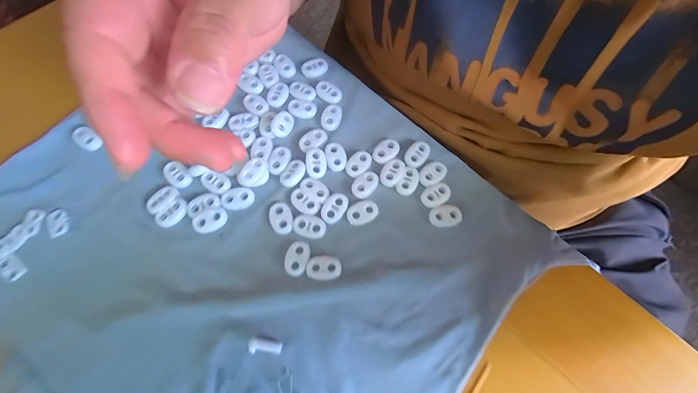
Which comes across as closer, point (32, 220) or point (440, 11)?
point (440, 11)

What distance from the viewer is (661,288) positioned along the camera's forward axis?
0.901ft

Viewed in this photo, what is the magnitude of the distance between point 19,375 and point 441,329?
0.25 metres

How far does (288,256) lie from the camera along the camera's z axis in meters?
0.19

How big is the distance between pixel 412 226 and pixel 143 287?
7.03 inches

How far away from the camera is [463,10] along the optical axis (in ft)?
0.52

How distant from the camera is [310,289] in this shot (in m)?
0.19

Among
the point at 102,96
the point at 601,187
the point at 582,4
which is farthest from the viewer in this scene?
the point at 601,187

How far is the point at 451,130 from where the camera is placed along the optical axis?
227 millimetres

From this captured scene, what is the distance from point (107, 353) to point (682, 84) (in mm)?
339

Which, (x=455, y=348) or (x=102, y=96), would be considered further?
(x=455, y=348)

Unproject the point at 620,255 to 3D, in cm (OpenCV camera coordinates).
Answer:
(25.5, 5.6, 27.8)

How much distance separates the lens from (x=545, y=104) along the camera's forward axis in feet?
0.58

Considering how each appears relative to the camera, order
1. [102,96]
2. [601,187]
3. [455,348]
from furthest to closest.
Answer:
[601,187] → [455,348] → [102,96]

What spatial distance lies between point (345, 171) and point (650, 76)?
0.568 ft

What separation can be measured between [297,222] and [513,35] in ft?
0.56

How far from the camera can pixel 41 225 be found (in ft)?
0.66

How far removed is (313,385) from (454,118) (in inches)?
7.89

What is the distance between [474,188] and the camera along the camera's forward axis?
0.21 meters

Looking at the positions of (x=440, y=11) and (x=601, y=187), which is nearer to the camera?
(x=440, y=11)

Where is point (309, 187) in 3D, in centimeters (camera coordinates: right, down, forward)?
(-2.8, -0.7, 21.0)

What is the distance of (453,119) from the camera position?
220 millimetres

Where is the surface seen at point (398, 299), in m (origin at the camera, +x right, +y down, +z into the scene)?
(0.032, 0.066, 0.190)
